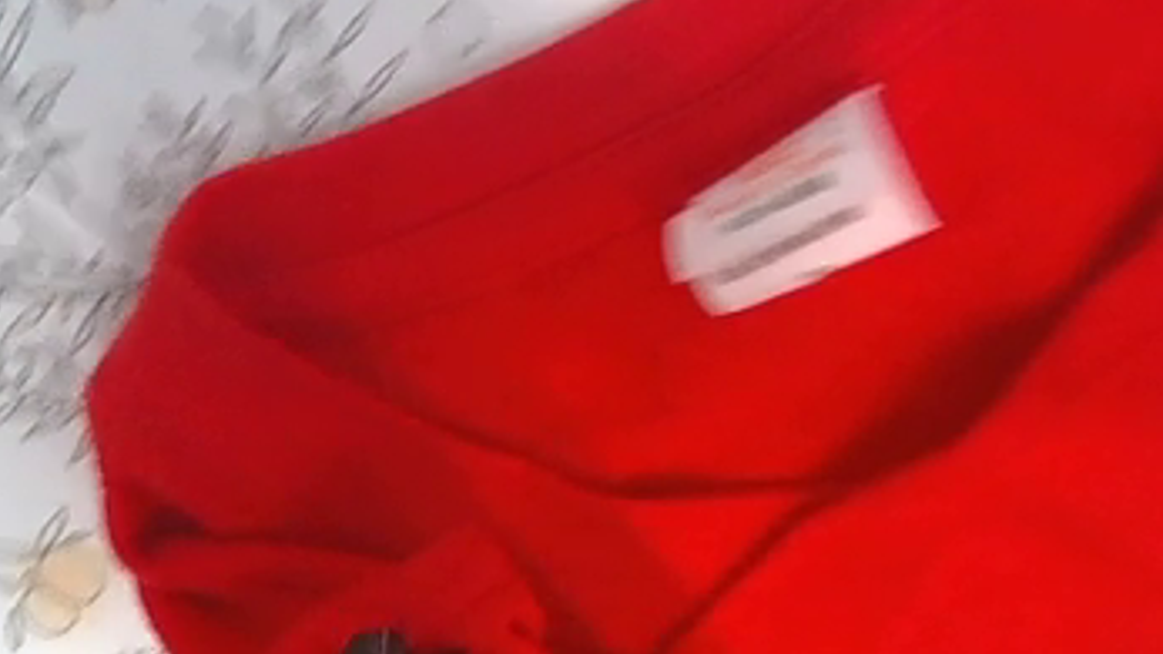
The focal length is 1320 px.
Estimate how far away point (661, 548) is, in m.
0.196
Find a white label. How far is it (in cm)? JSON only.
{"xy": [796, 199], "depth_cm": 17.0}
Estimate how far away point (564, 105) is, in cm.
16.6
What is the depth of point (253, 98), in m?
0.167
